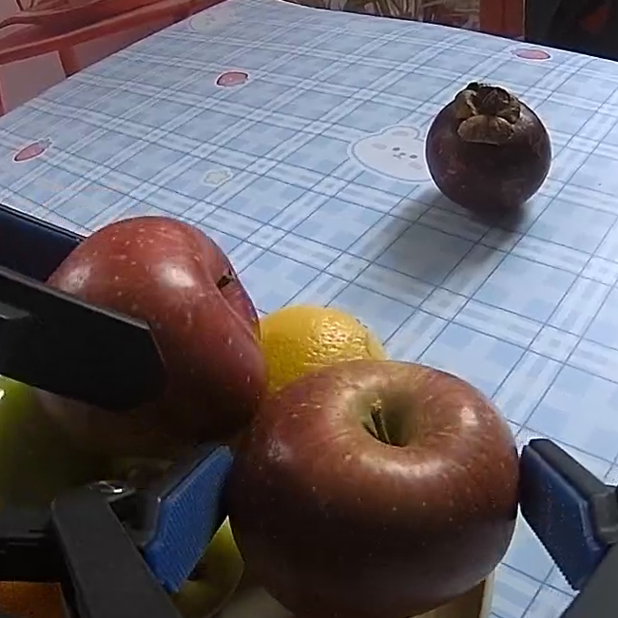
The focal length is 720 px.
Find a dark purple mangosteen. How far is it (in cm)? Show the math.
Pixel: (489, 155)
Endpoints: (437, 116), (539, 188)
Size in the image = √((539 − 437)² + (188 − 116)²) = 125 px
Real size ≈ 5.8 cm
Distance from the camera = focal length × real size ÷ size in the image = 720 × 5.8 ÷ 125 = 33.4 cm
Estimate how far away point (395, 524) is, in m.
0.114
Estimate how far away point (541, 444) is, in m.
0.128
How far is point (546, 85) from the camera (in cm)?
45.7
